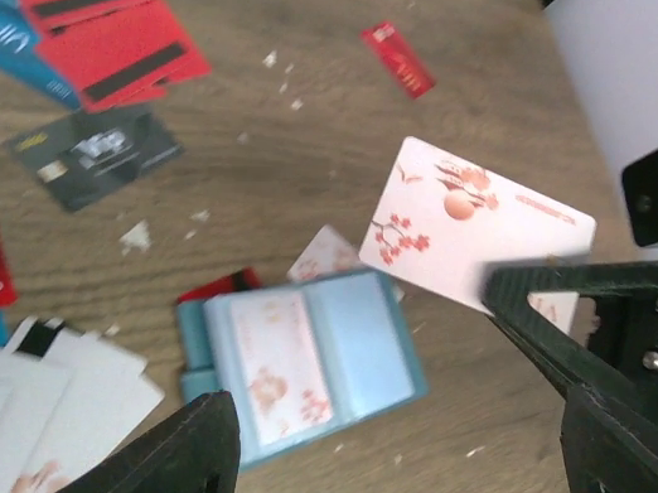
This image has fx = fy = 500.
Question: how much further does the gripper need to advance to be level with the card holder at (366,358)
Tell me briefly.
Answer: About 20.9 cm along the axis.

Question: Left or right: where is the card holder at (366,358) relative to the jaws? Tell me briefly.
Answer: Pretty sure it's left.

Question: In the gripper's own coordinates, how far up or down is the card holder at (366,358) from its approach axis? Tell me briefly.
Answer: Move the gripper 15.1 cm down.

